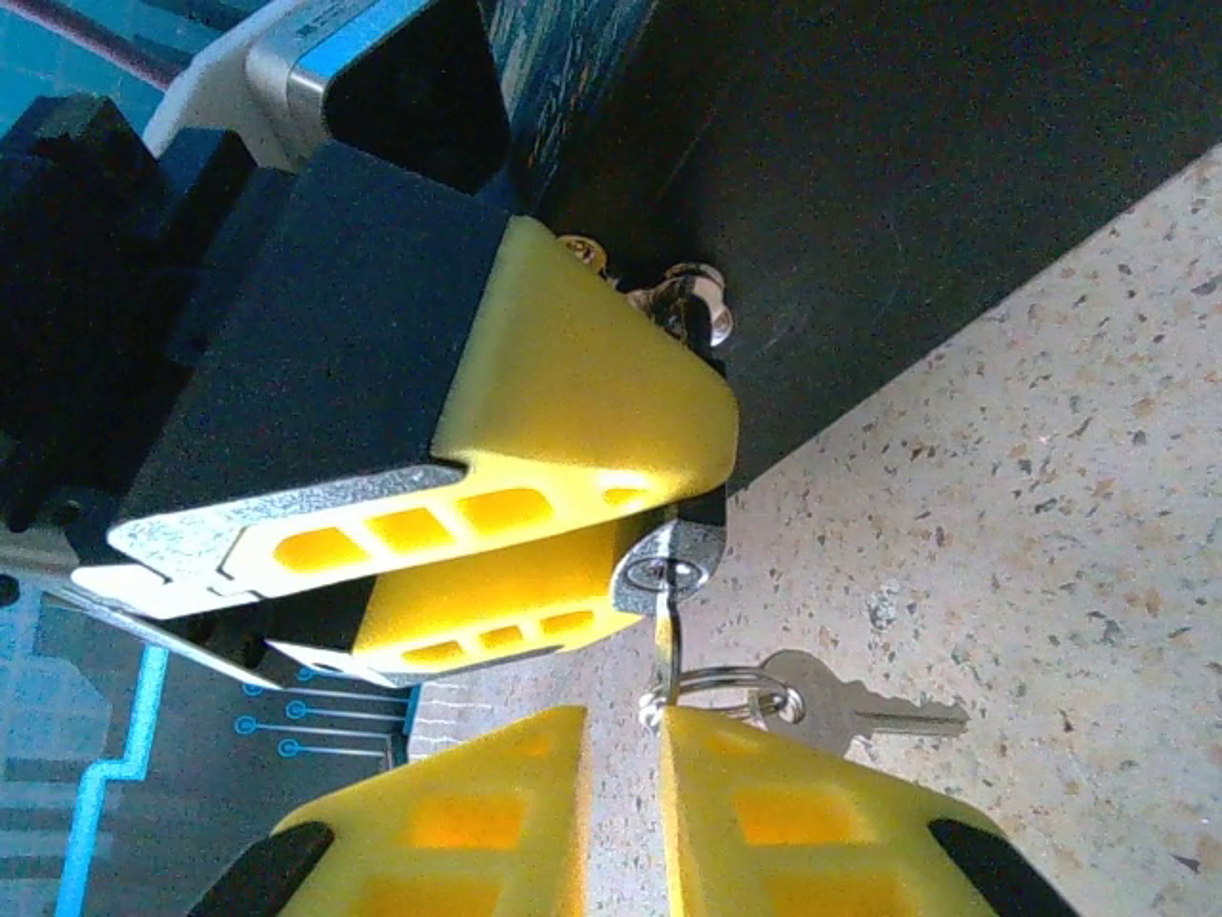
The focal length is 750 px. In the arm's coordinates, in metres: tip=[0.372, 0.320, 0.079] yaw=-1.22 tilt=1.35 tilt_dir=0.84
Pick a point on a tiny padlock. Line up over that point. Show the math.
Tiny padlock: pixel (671, 560)
Spot straight below the gripper: (1014, 784)
Gap right in the image ~ 0.002 m
Gap up in the image ~ 0.026 m
Image right, in the arm's axes = (cos(yaw), sin(yaw)) = (cos(-1.22), sin(-1.22)) = (0.344, -0.939)
Image up, in the arm's axes = (-sin(yaw), cos(yaw)) = (0.939, 0.344)
Move = gap right * image right + gap up * image up = 0.002 * (0.344, -0.939) + 0.026 * (0.939, 0.344) = (0.025, 0.007) m
Target = tip + move = (0.372, 0.320) + (0.025, 0.007) = (0.397, 0.327) m
Distance to move = sqrt(0.025**2 + 0.007**2) = 0.026 m
Lined up already (within 0.02 m)? 0.026 >= 0.02, so no
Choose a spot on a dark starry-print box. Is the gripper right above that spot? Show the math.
Dark starry-print box: pixel (919, 174)
Spot straight below the gripper: (1014, 784)
Gap right in the image ~ 0.045 m, ignoring height (the point only appears left of the landing spot because of the viewpoint)
Gap up in the image ~ 0.075 m
Image right, in the arm's axes = (cos(yaw), sin(yaw)) = (cos(-1.22), sin(-1.22)) = (0.344, -0.939)
Image up, in the arm's axes = (-sin(yaw), cos(yaw)) = (0.939, 0.344)
Move = gap right * image right + gap up * image up = 0.045 * (0.344, -0.939) + 0.075 * (0.939, 0.344) = (0.086, -0.016) m
Target = tip + move = (0.372, 0.320) + (0.086, -0.016) = (0.458, 0.304) m
Distance to move = sqrt(0.086**2 + (-0.016)**2) = 0.087 m
Lined up (within 0.02 m)? 0.087 >= 0.02, so no
